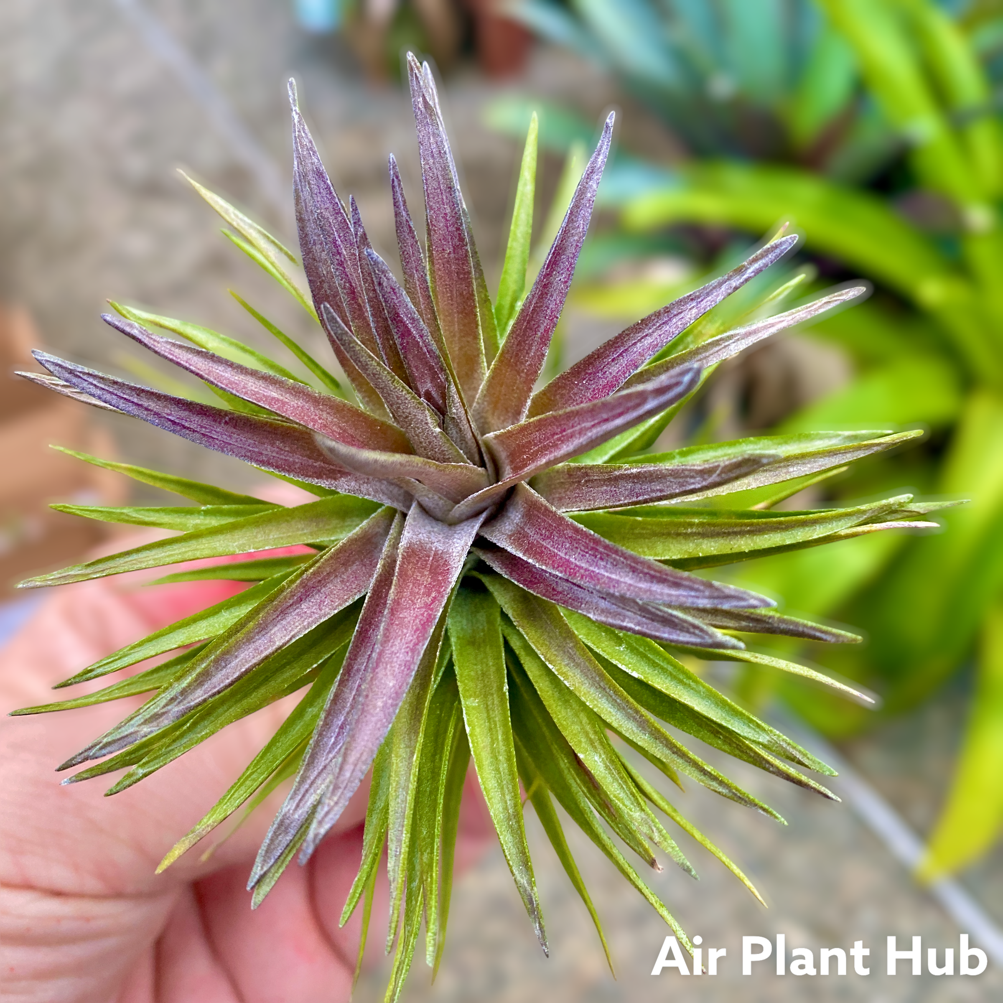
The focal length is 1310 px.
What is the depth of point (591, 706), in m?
0.164
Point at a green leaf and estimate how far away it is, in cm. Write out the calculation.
Position in the image: (492, 730)
Edge pixels: (464, 589), (546, 950)
Span in the image = √((546 - 464)² + (950 - 589)²) = 370 px
Actual span ≈ 4.6 cm
Depth = focal length × actual span / span in the image = 1310 × 4.6 / 370 = 16.3 cm
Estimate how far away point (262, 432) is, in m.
0.164
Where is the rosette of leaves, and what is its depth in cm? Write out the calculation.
Position in the image: (462, 549)
Edge pixels: (202, 191), (686, 942)
Span in the image = √((686 - 202)² + (942 - 191)²) = 893 px
Actual span ≈ 11.3 cm
Depth = focal length × actual span / span in the image = 1310 × 11.3 / 893 = 16.6 cm
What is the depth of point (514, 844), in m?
0.159
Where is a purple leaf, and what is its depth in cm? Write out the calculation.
Position in the image: (373, 677)
Edge pixels: (253, 882), (445, 527)
Span in the image = √((445 - 253)² + (882 - 527)²) = 404 px
Actual span ≈ 4.8 cm
Depth = focal length × actual span / span in the image = 1310 × 4.8 / 404 = 15.6 cm
